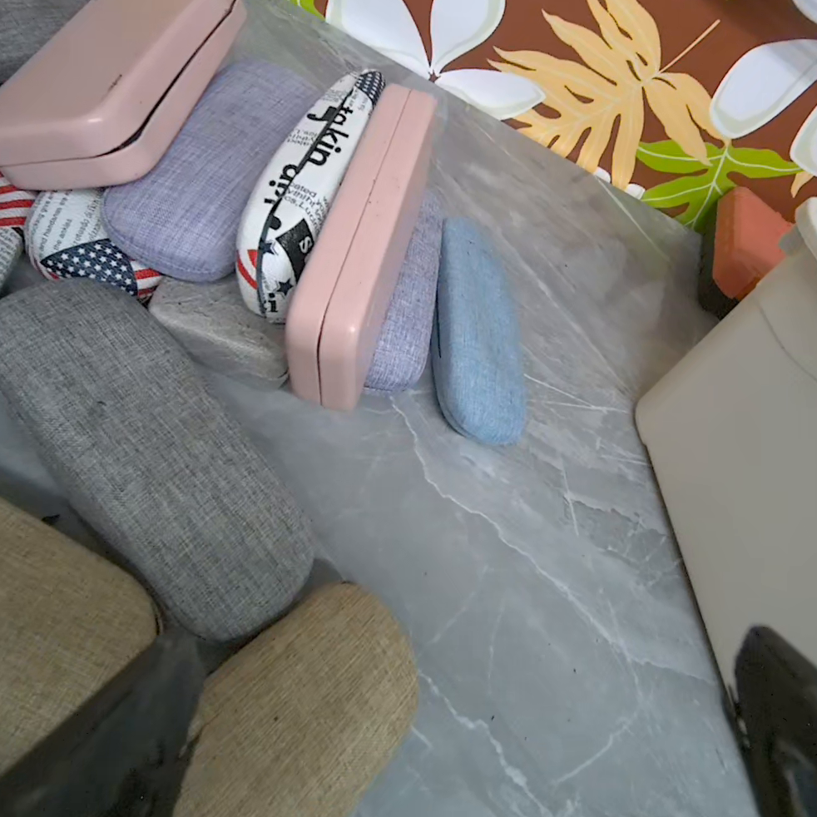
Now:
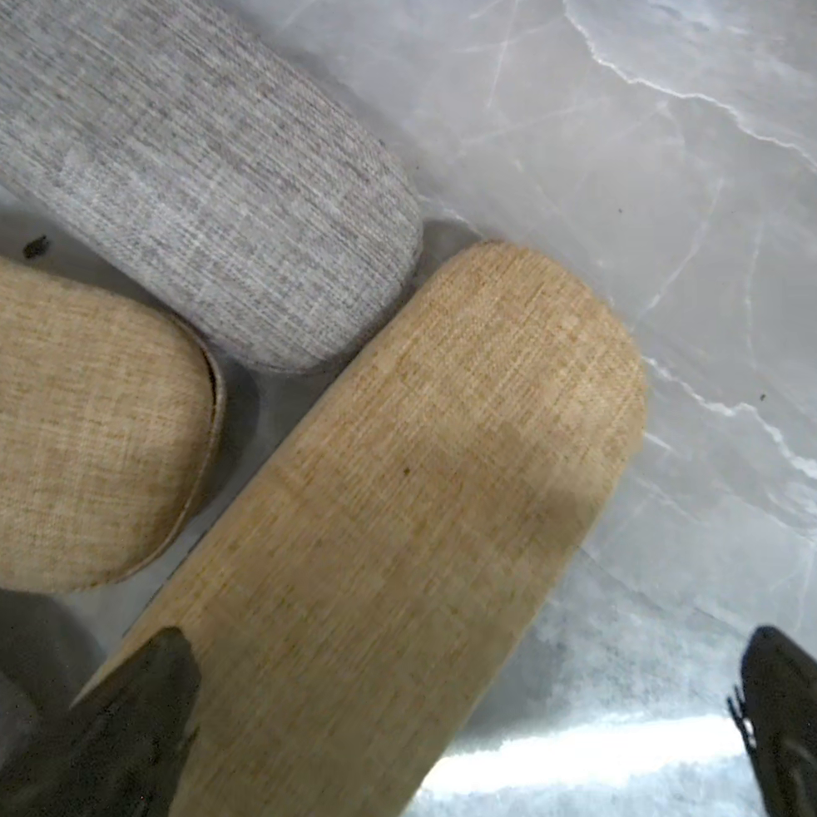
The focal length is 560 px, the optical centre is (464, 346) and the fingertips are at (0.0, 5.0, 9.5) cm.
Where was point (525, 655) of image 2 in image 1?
out of view
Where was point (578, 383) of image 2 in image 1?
[382, 681]
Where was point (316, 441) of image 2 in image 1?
[226, 689]
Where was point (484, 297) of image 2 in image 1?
[341, 616]
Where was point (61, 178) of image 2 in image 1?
[121, 495]
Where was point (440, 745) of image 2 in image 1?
out of view
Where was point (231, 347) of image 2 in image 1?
[180, 618]
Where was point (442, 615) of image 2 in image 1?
out of view
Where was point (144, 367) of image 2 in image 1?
[130, 621]
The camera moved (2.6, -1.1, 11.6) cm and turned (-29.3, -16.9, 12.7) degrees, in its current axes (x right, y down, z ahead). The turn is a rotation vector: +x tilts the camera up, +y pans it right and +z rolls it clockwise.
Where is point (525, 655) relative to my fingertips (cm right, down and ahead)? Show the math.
Same point in image 1: out of view, so can't triangulate
Depth: about 14.2 cm
Right of the camera: about 1.5 cm
Down from the camera: about 7.4 cm
Offset = (right, down, depth) - fingertips = (1.5, 7.4, 14.2) - (0.0, 5.0, 9.5) = (1.5, 2.4, 4.7) cm
Between the fingers? no
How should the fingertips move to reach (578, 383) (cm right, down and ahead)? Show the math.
Same point in image 1: (382, 681)
Lens distortion: small, but non-square pixels can throw off triangulation
Depth: about 12.3 cm
Right of the camera = (x - centre x) * depth / focal length = (578 - 464) * 12.3 / 560 = 2.5 cm
Down from the camera = (y - centre y) * depth / focal length = (383 - 346) * 12.3 / 560 = 0.8 cm
Offset = (right, down, depth) - fingertips = (2.5, 0.8, 12.3) - (0.0, 5.0, 9.5) = (2.5, -4.2, 2.8) cm
Between the fingers? no
